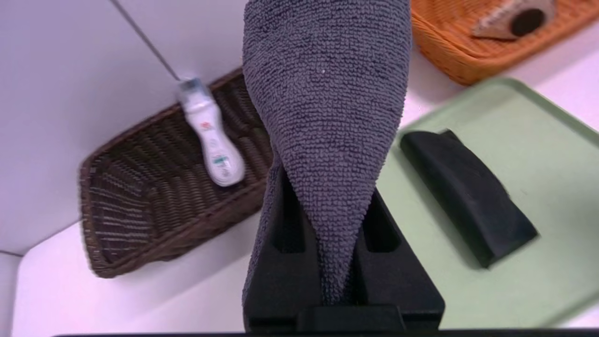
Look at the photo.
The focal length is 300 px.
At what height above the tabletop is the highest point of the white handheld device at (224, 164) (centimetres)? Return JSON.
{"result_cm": 13.9}
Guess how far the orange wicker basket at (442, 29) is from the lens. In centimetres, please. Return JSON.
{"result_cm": 49.4}
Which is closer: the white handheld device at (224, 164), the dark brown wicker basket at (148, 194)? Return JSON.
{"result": "white handheld device"}
